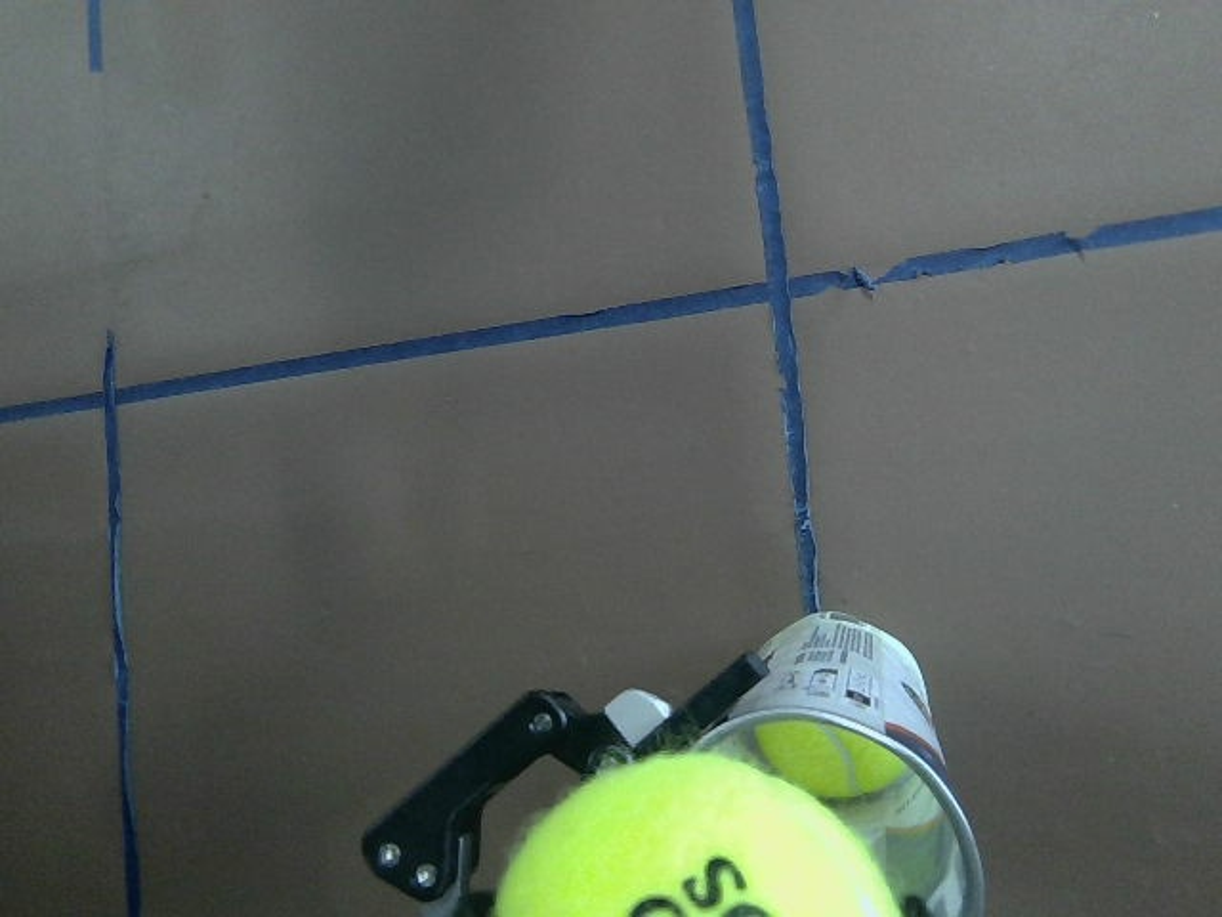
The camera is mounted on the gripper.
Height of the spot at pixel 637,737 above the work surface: 21 cm
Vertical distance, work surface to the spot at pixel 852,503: 0 cm
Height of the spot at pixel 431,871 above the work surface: 23 cm
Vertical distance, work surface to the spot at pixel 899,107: 0 cm
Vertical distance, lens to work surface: 42 cm
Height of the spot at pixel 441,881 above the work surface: 23 cm
